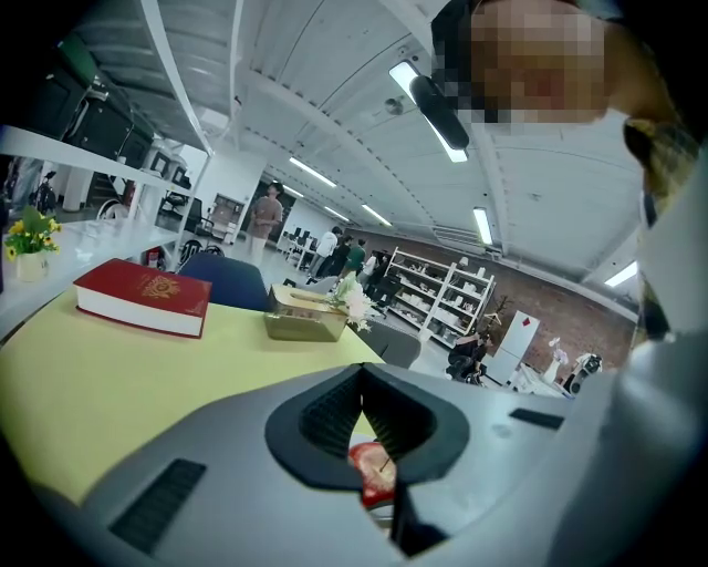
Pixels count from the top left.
<question>If I'm looking through this camera, how far away is the spot at (379, 217)? Give it in feet. Number only.</question>
<answer>15.6</answer>
<question>How much distance separates the camera from the spot at (339, 220)? Give it in feet. Number only.</question>
<answer>17.2</answer>
<question>Going by depth from the camera, is the spot at (361, 148) the nearer one relative to the spot at (502, 315)?</question>
<answer>yep</answer>
